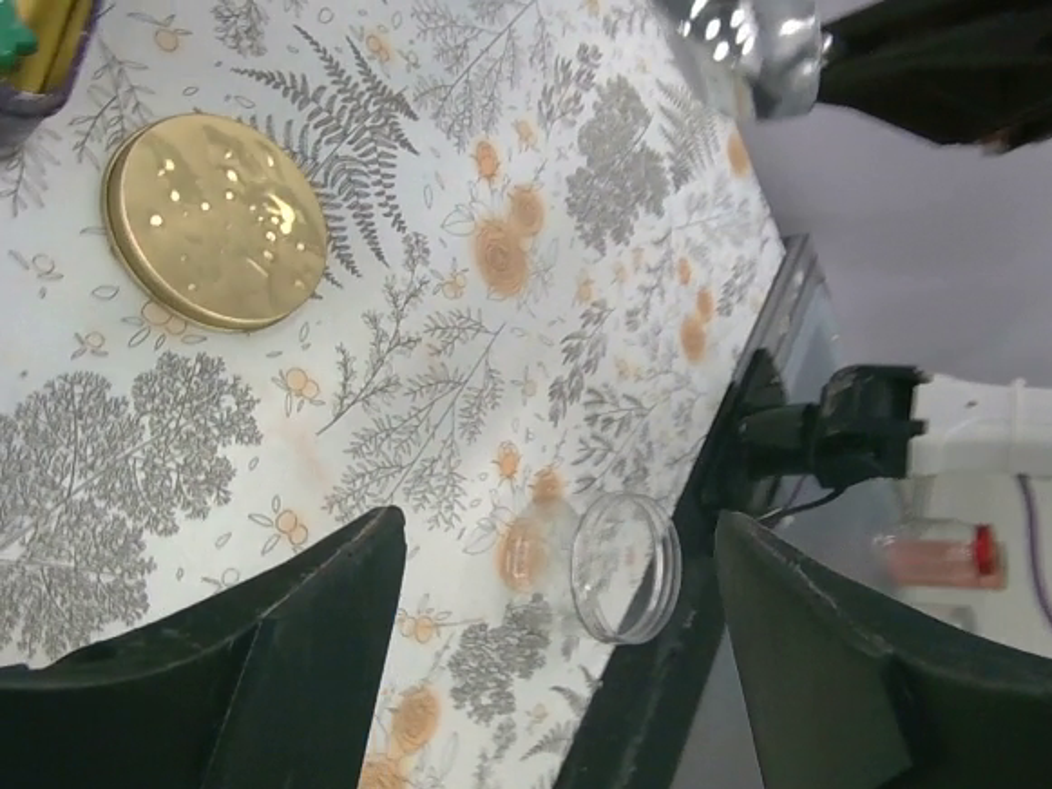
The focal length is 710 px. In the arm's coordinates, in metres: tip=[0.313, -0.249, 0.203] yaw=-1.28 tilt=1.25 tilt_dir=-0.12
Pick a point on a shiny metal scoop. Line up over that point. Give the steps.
Shiny metal scoop: pixel (750, 55)
Spot straight below the gripper: (186, 541)
Gap right in the image ≈ 0.061 m
Gap up in the image ≈ 0.139 m
Image right, in the arm's axes = (cos(yaw), sin(yaw)) = (cos(-1.28), sin(-1.28)) = (0.287, -0.958)
Image up, in the arm's axes = (-sin(yaw), cos(yaw)) = (0.958, 0.287)
Move = gap right * image right + gap up * image up = 0.061 * (0.287, -0.958) + 0.139 * (0.958, 0.287) = (0.151, -0.019) m
Goal = tip + move = (0.313, -0.249) + (0.151, -0.019) = (0.464, -0.268) m
Length of the move = sqrt(0.151^2 + (-0.019)^2) = 0.152 m
Lined up to begin with (within 0.02 m)? 0.152 >= 0.02, so no
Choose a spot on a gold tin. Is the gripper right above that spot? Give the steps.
Gold tin: pixel (214, 221)
Spot straight below the gripper: (186, 541)
Gap right in the image ≈ -0.009 m, after correcting for the viewing angle (in raw pixels, the point is right of the landing spot)
Gap up in the image ≈ 0.122 m
Image right, in the arm's axes = (cos(yaw), sin(yaw)) = (cos(-1.28), sin(-1.28)) = (0.287, -0.958)
Image up, in the arm's axes = (-sin(yaw), cos(yaw)) = (0.958, 0.287)
Move = gap right * image right + gap up * image up = -0.009 * (0.287, -0.958) + 0.122 * (0.958, 0.287) = (0.114, 0.044) m
Goal = tip + move = (0.313, -0.249) + (0.114, 0.044) = (0.427, -0.205) m
Length of the move = sqrt(0.114^2 + 0.044^2) = 0.122 m
Lined up (within 0.02 m)? 0.122 >= 0.02, so no
